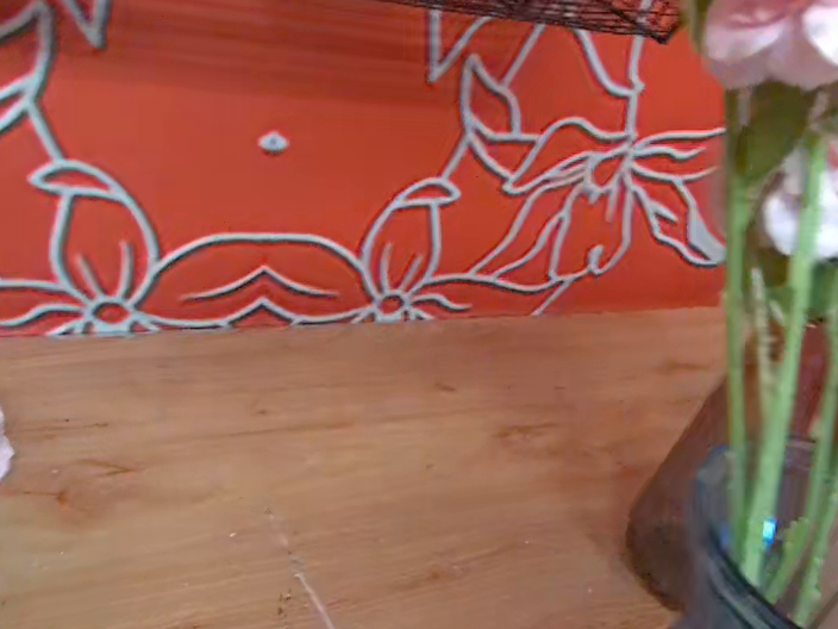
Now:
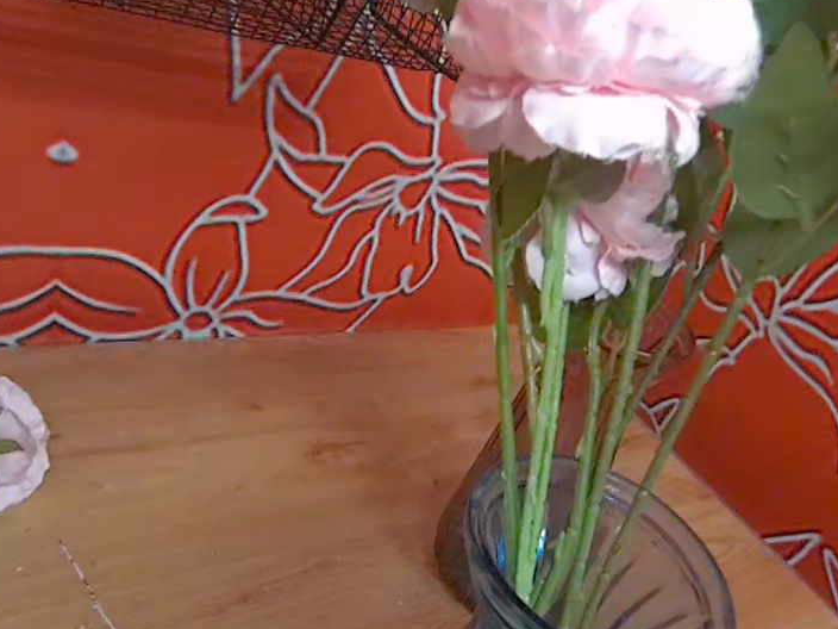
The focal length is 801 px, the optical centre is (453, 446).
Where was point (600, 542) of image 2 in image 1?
[837, 535]
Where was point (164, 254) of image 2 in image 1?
[361, 238]
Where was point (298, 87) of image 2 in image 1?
[493, 65]
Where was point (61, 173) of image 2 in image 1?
[271, 162]
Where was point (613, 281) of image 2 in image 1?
out of view
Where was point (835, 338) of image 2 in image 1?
out of view
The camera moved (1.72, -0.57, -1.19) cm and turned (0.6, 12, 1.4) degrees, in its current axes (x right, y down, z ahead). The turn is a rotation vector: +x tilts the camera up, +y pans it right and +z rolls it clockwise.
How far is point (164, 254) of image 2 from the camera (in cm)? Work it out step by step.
Same point in image 1: (361, 238)
Lens distortion: small, but non-square pixels can throw off triangulation
Depth ≈ 65.0 cm
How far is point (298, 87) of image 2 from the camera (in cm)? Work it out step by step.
Same point in image 1: (493, 65)
Lens distortion: small, but non-square pixels can throw off triangulation
Depth ≈ 63.5 cm
